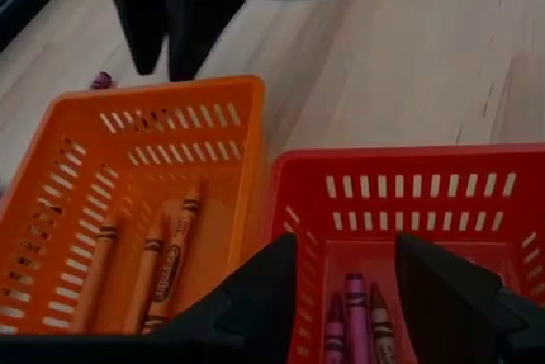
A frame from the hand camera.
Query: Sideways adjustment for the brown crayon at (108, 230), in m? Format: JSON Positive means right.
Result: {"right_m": -0.121}
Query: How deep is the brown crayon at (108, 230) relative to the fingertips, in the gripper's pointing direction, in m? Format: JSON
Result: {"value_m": 0.098}
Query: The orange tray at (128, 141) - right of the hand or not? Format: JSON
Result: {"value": false}
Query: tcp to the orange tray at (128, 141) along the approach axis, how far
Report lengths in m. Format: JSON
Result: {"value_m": 0.120}
